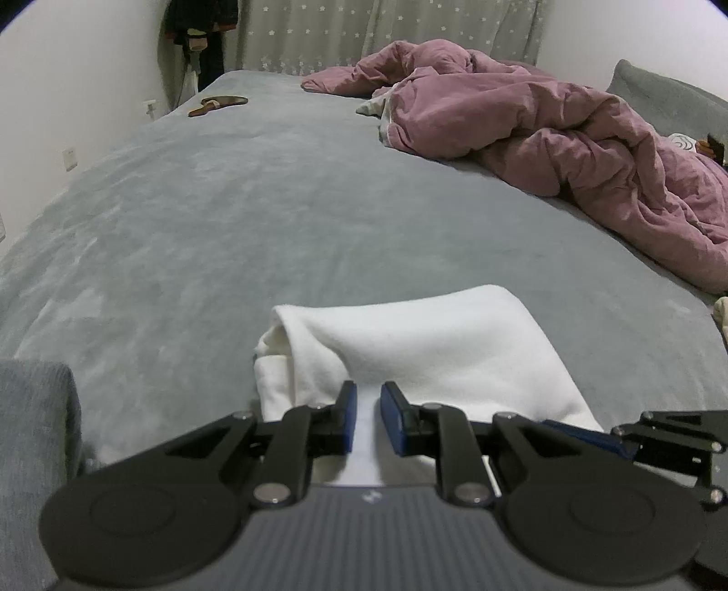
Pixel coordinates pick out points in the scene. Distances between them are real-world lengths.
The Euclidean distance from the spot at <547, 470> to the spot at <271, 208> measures 12.3 in.
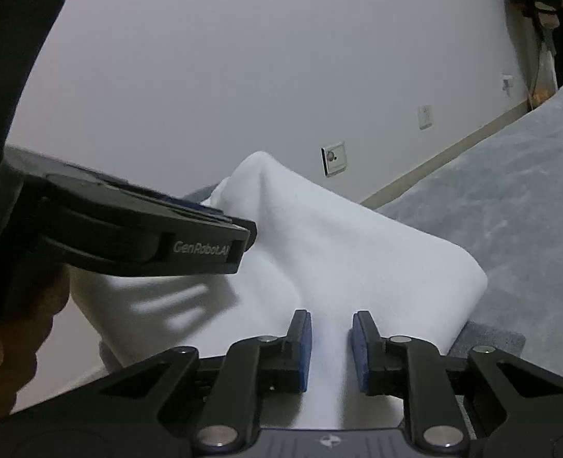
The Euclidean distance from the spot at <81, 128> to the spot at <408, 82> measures 45.9 in.
